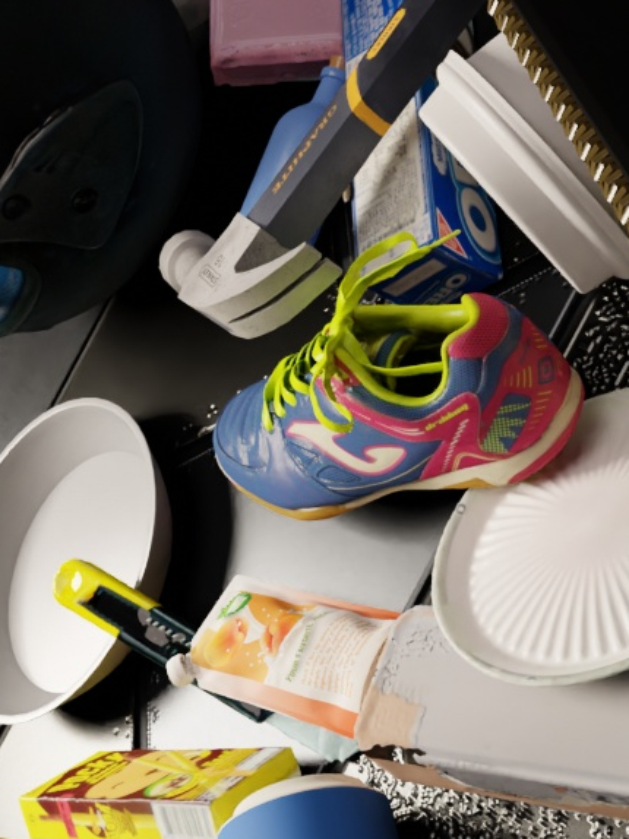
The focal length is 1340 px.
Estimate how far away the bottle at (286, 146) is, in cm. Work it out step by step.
Endpoints: (344, 69), (240, 209)
Physical size: about 10.3 cm
Size in the image = sqrt((344 - 240)^2 + (209 - 69)^2) = 174 px
Distance from the camera = focal length * physical size / size in the image = 1340 * 10.3 / 174 = 79.3 cm
